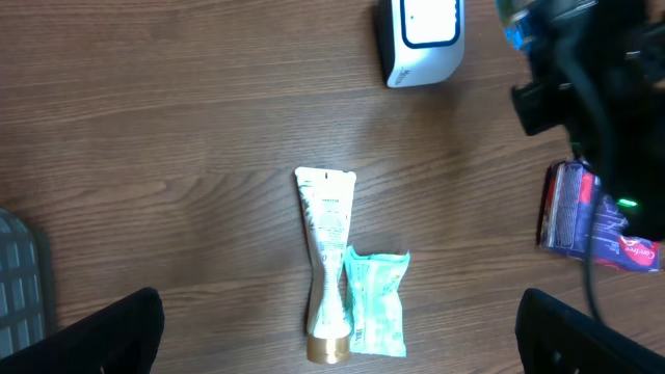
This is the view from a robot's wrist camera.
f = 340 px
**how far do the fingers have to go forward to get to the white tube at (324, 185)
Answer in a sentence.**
In the pointing direction, the distance still to close between the jaws and the white tube at (324, 185) is 28.1 cm.

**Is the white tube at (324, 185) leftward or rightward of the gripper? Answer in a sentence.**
For alignment with the white tube at (324, 185), the direction of travel is left.

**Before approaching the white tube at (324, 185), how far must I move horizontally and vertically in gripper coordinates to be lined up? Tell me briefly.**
Go 1.1 cm left and 9.7 cm down.

